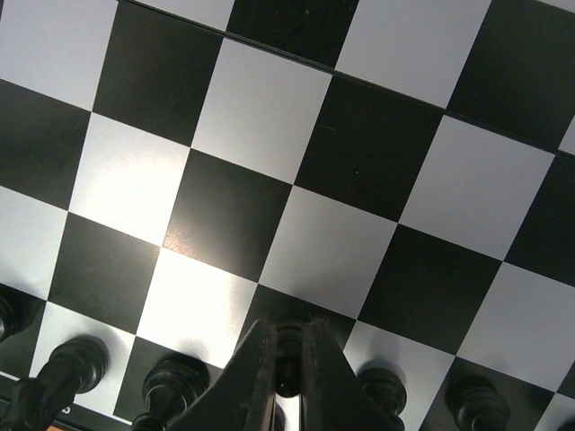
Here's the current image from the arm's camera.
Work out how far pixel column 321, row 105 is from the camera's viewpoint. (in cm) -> Roughly 9.6 centimetres.
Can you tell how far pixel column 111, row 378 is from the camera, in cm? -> It's 11.7 centimetres away.
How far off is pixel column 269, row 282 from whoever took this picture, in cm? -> Estimated at 10.6 centimetres.
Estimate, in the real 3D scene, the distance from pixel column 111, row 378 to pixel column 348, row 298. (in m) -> The distance is about 0.083 metres.
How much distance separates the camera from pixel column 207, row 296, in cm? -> 10.8 centimetres, roughly.
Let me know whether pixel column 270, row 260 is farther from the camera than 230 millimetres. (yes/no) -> no
